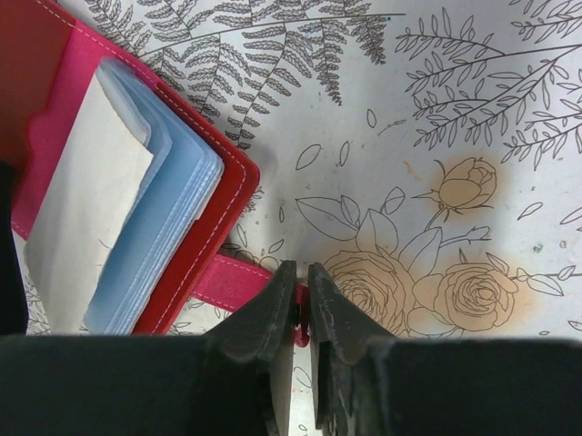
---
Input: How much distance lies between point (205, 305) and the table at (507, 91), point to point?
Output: 14.0 cm
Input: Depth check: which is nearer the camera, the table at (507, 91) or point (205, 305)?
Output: the table at (507, 91)
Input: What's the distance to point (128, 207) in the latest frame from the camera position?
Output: 14.2 cm
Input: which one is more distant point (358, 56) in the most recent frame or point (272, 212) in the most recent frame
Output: point (272, 212) in the most recent frame
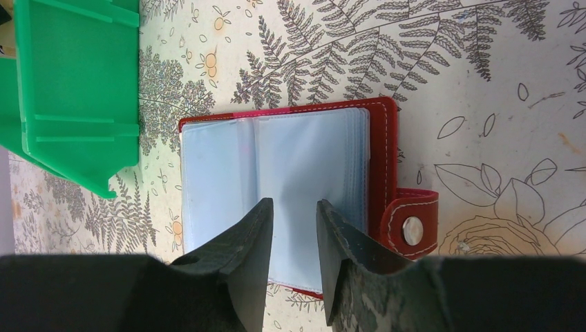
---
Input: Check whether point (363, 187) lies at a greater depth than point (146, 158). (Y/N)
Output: N
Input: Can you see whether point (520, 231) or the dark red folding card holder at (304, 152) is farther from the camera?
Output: the dark red folding card holder at (304, 152)
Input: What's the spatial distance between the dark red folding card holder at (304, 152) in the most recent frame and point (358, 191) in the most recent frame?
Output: 3.4 cm
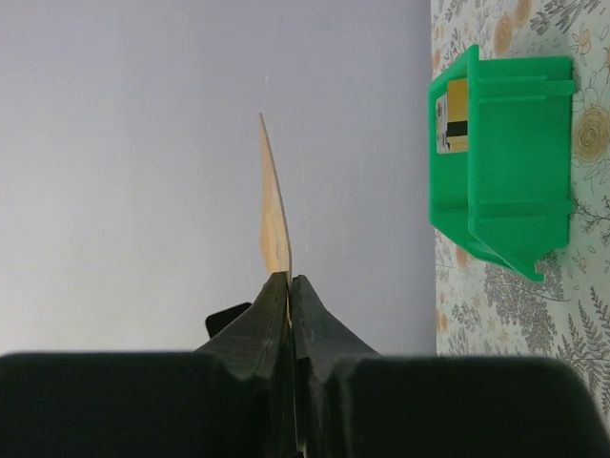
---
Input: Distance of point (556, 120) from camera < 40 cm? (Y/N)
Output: Y
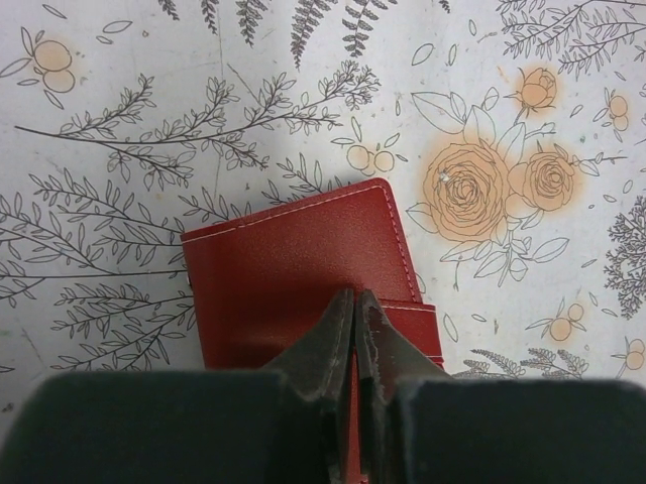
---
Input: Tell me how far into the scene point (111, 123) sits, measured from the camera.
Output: 14.9 cm
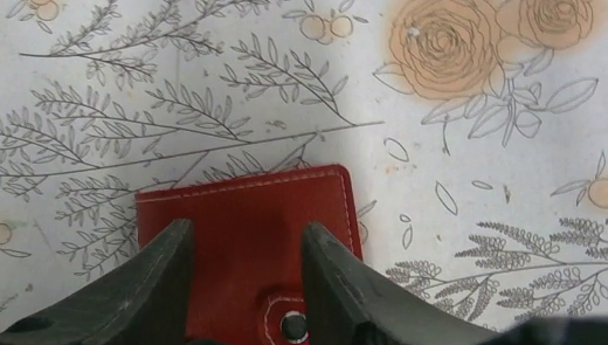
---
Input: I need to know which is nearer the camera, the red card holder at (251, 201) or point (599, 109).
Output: the red card holder at (251, 201)
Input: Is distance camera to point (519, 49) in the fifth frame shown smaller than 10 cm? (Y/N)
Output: N
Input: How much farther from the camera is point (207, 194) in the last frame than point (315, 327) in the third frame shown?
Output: 7.2 cm
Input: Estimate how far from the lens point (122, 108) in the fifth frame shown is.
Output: 18.3 cm
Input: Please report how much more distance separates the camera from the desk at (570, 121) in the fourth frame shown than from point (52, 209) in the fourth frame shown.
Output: 4.0 cm
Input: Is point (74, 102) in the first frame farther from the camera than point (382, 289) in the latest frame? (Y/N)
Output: Y
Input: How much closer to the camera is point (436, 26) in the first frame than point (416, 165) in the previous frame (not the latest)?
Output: 4.7 cm
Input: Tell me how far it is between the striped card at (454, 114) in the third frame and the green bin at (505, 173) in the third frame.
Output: 7.8 cm
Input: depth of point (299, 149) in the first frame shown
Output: 14.5 cm
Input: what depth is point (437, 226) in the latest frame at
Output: 18.7 cm
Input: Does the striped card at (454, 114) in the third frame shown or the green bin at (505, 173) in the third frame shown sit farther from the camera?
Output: the striped card
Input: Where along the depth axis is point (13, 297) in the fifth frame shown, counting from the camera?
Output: 17.7 cm
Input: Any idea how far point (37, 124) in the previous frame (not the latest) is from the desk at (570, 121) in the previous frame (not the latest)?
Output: 20.6 cm
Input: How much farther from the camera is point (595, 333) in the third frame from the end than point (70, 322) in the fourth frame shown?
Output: 15.4 cm
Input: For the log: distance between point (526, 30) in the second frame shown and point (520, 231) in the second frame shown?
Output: 7.4 cm
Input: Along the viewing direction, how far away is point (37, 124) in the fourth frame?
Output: 14.5 cm
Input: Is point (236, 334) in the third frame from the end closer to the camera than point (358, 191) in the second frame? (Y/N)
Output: Y
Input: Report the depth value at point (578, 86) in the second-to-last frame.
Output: 18.7 cm
